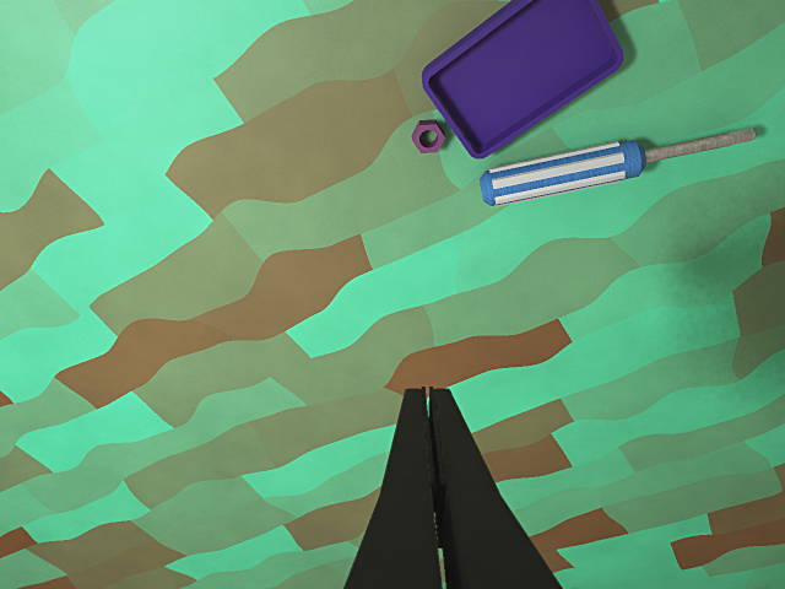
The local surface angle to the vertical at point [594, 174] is 82 deg.
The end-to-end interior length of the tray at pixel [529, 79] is 0.067m.
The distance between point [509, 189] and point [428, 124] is 0.046m.
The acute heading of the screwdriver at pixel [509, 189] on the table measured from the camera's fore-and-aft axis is 75 deg.
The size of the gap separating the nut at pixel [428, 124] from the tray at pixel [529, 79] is 0.005m.
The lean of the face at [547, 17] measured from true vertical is 90 deg.
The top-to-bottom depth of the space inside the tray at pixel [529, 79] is 0.008m.
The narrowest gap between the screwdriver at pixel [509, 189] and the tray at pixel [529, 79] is 0.007m.
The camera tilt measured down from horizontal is 55 deg.
